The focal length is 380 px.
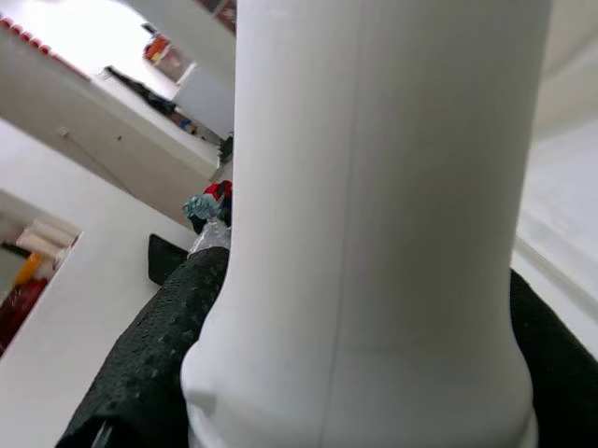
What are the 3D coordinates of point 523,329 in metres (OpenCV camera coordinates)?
(0.043, 0.020, 0.072)

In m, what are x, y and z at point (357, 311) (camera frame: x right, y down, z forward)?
(0.009, 0.014, 0.063)

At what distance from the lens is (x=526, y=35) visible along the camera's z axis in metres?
0.058

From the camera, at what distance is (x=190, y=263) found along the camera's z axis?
80 mm

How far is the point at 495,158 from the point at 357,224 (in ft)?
0.082

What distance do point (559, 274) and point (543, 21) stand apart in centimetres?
15.8

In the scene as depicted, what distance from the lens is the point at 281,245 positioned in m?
0.065

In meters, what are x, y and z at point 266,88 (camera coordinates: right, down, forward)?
(-0.006, -0.023, 0.065)

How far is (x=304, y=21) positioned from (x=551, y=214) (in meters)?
0.197

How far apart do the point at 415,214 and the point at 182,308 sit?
1.68 inches

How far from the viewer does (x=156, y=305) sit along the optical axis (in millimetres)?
67

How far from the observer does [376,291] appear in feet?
0.206

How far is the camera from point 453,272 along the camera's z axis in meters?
0.063

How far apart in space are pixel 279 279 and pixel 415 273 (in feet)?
0.074

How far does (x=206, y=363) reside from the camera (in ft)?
0.195

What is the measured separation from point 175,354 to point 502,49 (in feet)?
0.228

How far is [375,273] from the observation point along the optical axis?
63 millimetres

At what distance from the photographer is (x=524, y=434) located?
0.203ft
